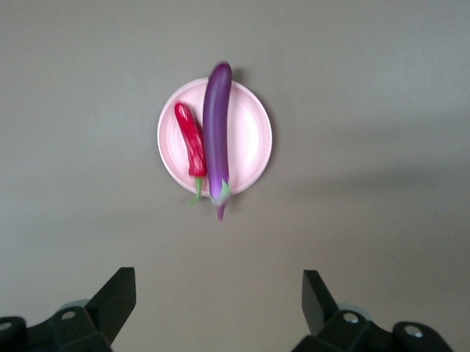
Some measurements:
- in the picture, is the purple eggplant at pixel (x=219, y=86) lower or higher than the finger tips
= higher
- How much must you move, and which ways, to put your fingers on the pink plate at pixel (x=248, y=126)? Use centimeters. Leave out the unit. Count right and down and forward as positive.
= +2.9, -12.4, +33.9
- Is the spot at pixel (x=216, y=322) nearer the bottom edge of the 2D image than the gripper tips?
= yes
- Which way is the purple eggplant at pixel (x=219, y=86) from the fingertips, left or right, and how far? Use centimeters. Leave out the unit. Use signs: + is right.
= -1.7
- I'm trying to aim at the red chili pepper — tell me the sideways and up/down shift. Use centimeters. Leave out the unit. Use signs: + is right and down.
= -6.5, -11.4
